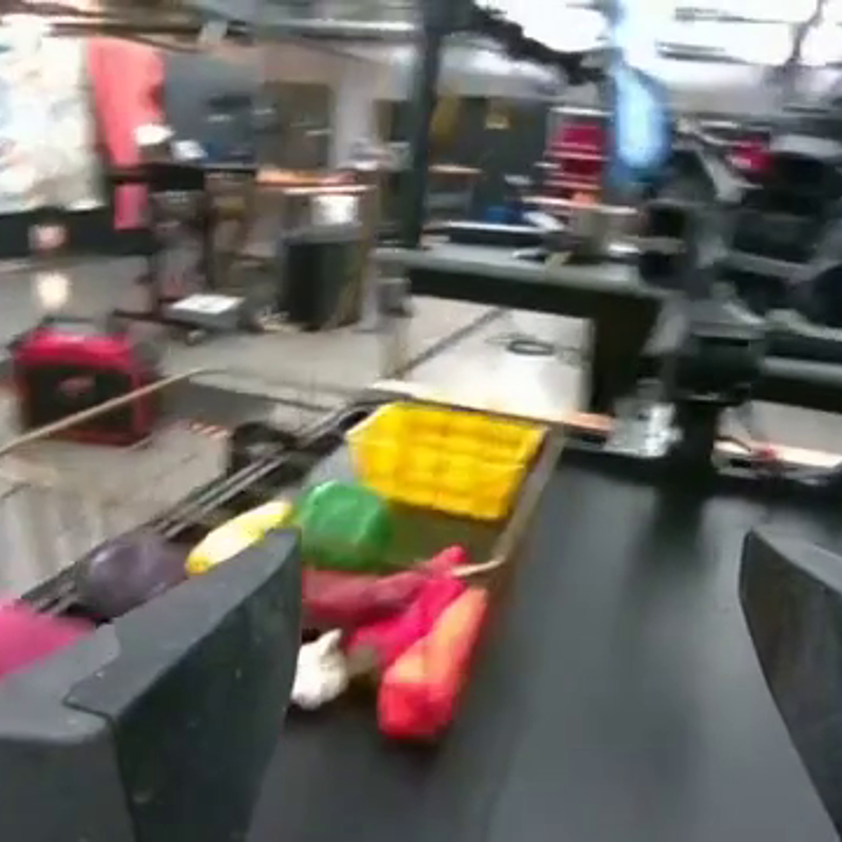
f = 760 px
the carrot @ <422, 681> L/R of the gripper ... left
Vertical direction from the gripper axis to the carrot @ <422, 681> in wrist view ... down
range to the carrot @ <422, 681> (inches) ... 16
